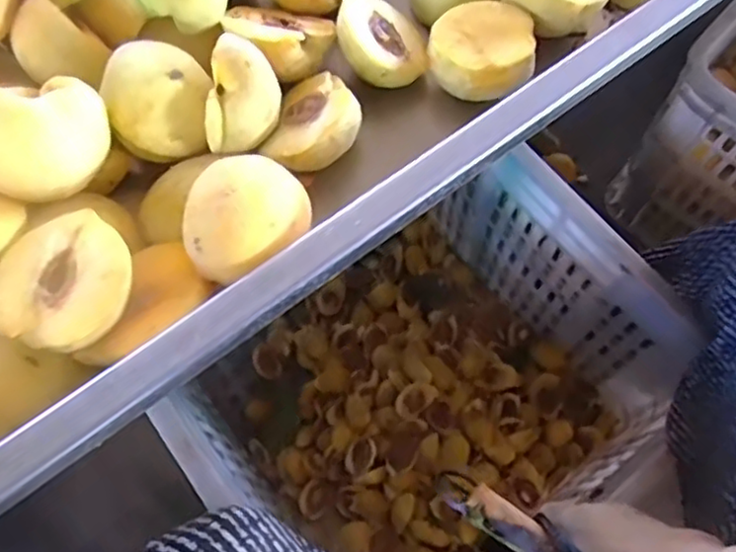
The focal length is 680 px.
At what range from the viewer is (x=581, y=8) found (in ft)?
1.298

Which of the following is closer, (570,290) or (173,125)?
(173,125)

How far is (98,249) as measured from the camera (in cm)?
33.0

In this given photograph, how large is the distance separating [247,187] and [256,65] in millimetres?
76

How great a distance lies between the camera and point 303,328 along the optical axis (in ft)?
2.454

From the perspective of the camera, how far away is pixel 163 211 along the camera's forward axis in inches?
14.63

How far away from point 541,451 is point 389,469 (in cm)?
15.2

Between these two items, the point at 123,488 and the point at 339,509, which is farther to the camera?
the point at 123,488

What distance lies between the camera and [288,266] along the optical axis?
322 millimetres

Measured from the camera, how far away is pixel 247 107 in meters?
0.362

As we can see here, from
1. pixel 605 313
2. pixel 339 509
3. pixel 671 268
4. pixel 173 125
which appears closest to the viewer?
pixel 173 125

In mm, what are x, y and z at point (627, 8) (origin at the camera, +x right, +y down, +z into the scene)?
(180, -186, 449)

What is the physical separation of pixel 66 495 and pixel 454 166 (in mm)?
552

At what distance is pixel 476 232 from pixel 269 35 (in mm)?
368

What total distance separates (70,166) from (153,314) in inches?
3.31

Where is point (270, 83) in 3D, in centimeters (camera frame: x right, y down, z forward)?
(-5.4, -10.8, 37.4)

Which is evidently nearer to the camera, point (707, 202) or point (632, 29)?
point (632, 29)

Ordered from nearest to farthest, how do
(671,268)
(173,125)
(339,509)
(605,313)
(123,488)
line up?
1. (173,125)
2. (671,268)
3. (605,313)
4. (339,509)
5. (123,488)

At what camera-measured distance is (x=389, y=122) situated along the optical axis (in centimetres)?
43.2

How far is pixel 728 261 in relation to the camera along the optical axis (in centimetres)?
41.4

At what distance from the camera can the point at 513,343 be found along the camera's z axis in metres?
0.727

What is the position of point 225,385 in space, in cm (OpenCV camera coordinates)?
(-15.3, 11.7, 75.6)

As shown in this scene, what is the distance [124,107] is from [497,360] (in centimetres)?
47.1
